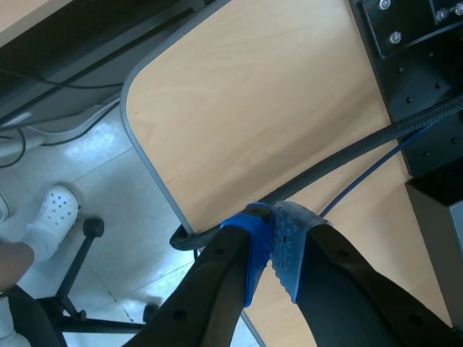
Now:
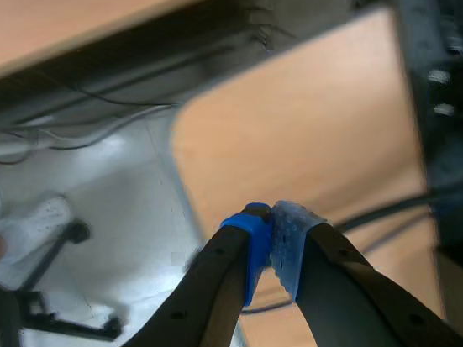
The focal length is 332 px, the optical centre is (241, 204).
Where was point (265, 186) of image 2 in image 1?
[229, 146]
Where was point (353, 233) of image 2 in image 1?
[324, 179]
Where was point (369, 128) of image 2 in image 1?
[323, 71]
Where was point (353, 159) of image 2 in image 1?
[312, 105]
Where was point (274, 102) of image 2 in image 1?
[221, 59]
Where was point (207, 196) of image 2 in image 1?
[174, 164]
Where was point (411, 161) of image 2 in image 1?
[372, 98]
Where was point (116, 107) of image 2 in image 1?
[94, 94]
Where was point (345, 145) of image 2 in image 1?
[302, 92]
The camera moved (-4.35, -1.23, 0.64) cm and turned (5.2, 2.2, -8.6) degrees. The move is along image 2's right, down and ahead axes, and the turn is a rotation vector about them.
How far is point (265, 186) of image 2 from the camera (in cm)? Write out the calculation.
Match in image 1: (229, 146)
Lens distortion: small
Without the rotation = (229, 146) rotated by (-5.2, -2.2, 8.6) degrees = (223, 174)
Parallax in x = 223 - 265 = -42 px
Pixels from centre = 223 - 241 = -18 px
Depth = (focal length * move right - pixels from centre * move ahead) / parallax = (332 * (-4.35) - (-18) * 0.64) / (-42) = (-1444.2 - (-11.52)) / (-42) = -1432.68 / (-42) = 34.1 cm
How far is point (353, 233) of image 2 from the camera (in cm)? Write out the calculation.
Match in image 1: (324, 179)
Lens distortion: small
Without the rotation = (324, 179) rotated by (-5.2, -2.2, 8.6) degrees = (311, 221)
Parallax in x = 311 - 353 = -42 px
Pixels from centre = 311 - 241 = 70 px
Depth = (focal length * move right - pixels from centre * move ahead) / parallax = (332 * (-4.35) - 70 * 0.64) / (-42) = (-1444.2 - 44.8) / (-42) = -1489 / (-42) = 35.5 cm
